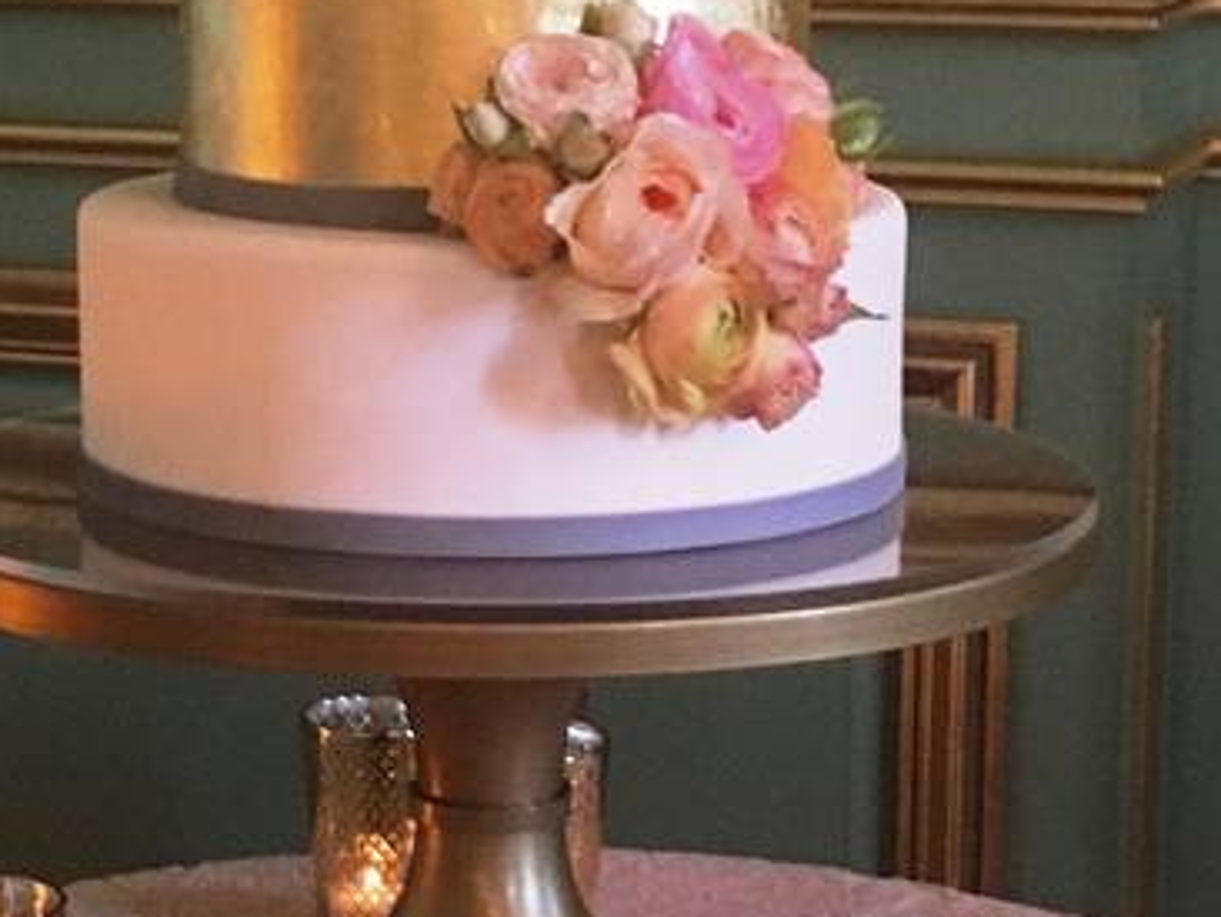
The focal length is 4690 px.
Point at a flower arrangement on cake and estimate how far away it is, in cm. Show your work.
Location: (672, 201)
Endpoints: (502, 58), (829, 335)
Span in pixels = √((829 − 502)² + (335 − 58)²) = 429 px
Physical span ≈ 15.0 cm
Distance = focal length × physical span ÷ span in pixels = 4690 × 15.0 ÷ 429 = 164.0 cm
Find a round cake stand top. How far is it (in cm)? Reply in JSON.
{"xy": [488, 608], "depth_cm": 160.6}
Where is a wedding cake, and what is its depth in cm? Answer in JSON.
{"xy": [492, 88], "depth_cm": 165.7}
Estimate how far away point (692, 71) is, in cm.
165.3
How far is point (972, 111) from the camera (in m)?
2.205
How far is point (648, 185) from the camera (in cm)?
162.4
